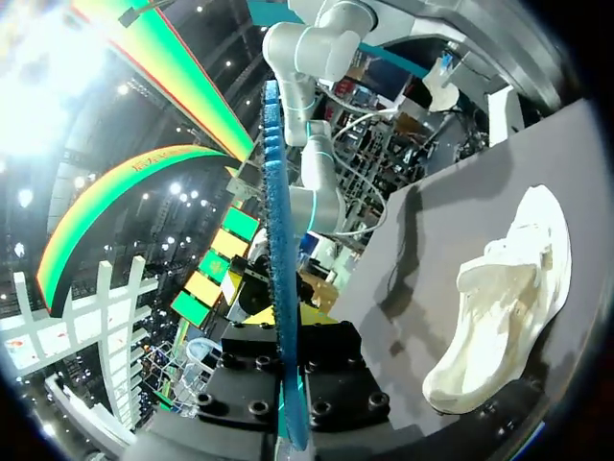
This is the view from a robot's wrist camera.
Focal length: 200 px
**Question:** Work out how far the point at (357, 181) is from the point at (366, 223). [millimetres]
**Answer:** 530

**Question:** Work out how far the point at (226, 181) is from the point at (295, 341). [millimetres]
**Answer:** 7365

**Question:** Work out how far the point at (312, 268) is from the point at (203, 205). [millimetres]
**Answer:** 4346

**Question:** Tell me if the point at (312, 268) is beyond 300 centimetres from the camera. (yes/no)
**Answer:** Yes.

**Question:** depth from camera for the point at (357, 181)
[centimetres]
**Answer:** 242.7

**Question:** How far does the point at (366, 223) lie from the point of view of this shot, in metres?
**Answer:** 2.445

